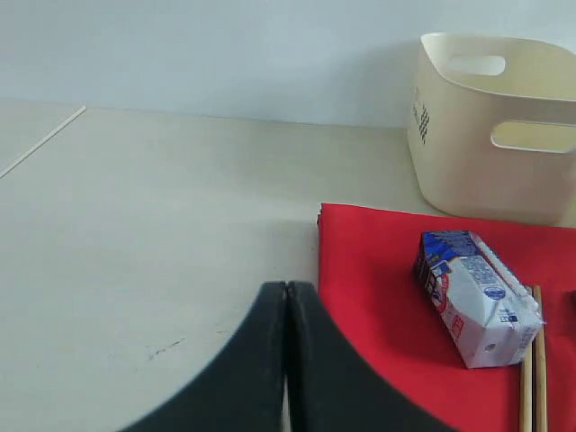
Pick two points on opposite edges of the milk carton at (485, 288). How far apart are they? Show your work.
True size: about 6.0 cm
Edge pixels: (440, 314), (511, 274)
Size in pixels = sqrt((511 - 440)^2 + (314 - 274)^2) = 81 px
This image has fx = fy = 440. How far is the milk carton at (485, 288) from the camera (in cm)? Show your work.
Distance = focal length * true size / size in pixels = 440 * 6.0 / 81 = 32.6 cm
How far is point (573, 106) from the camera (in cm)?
38.4
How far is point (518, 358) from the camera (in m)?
0.314
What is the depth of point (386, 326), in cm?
34.5
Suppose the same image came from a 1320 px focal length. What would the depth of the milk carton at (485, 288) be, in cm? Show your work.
Distance = focal length * true size / size in pixels = 1320 * 6.0 / 81 = 97.8 cm
